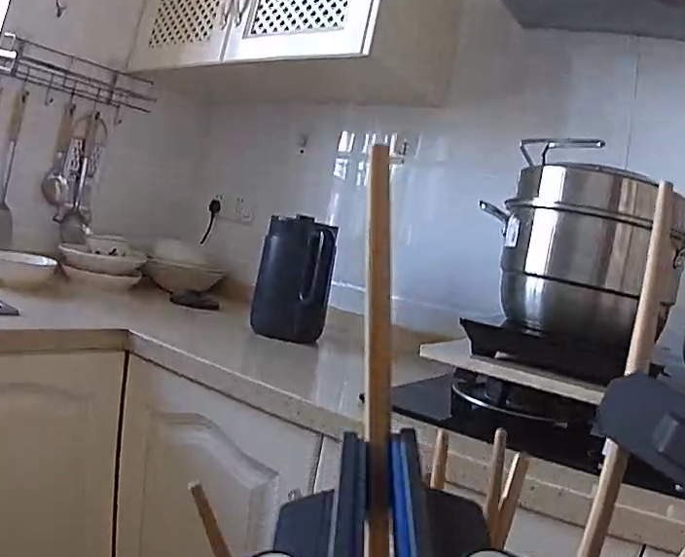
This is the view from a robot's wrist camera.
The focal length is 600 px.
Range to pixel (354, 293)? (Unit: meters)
Pixel (354, 293) sits about 1.436 m away.
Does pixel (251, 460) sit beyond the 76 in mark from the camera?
no
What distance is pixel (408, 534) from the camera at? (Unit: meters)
Approximately 0.084 m.
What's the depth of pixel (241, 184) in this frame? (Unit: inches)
Somewhere near 65.0 in.
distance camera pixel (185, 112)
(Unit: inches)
Pixel (185, 112) sits about 65.0 in away.
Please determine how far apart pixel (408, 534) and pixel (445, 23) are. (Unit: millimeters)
1322 mm or so.
